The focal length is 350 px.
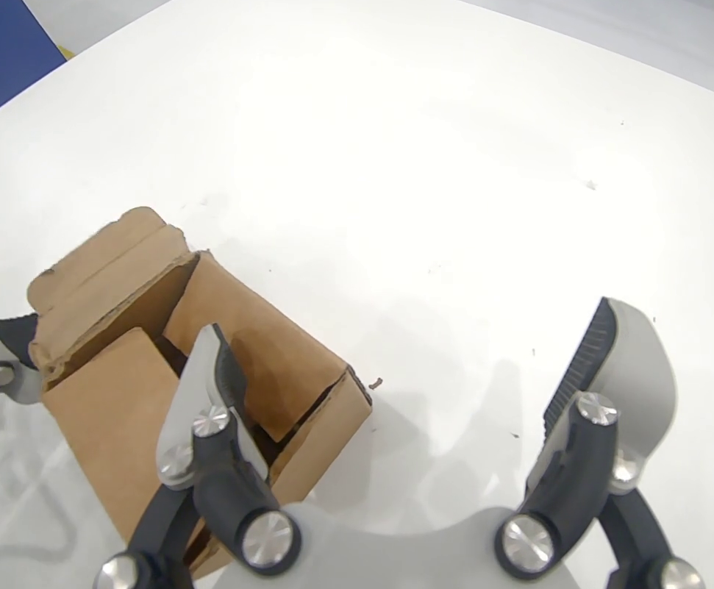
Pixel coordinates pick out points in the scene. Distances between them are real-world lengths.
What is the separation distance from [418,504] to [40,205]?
349 mm

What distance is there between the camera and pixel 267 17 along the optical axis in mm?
392

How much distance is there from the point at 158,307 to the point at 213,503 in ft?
0.350

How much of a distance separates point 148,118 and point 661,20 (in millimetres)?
2242

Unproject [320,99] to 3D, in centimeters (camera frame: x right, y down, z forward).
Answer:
(-2.9, -17.0, 31.3)

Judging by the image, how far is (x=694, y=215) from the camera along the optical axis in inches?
8.64

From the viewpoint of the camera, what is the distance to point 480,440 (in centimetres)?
17.2

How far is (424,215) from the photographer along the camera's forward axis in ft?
0.793

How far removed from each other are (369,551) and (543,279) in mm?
201

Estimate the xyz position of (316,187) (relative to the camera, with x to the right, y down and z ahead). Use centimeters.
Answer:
(-2.6, -7.8, 26.4)

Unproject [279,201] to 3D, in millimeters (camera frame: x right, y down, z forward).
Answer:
(-53, -67, 261)

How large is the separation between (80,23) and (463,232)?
9.148ft

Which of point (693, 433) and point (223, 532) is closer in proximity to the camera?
point (223, 532)

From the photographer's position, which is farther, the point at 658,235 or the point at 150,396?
the point at 658,235

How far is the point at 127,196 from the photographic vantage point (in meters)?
0.280

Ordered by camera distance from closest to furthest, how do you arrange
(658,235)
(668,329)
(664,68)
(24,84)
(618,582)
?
(618,582) → (668,329) → (658,235) → (24,84) → (664,68)

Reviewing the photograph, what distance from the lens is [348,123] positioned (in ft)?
0.965

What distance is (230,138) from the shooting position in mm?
300

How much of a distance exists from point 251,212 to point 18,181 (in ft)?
0.720

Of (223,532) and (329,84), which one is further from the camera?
(329,84)

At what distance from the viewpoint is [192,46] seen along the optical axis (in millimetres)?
377

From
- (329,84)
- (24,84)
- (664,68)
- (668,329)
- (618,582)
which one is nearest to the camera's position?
(618,582)

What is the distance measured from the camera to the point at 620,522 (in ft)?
0.229
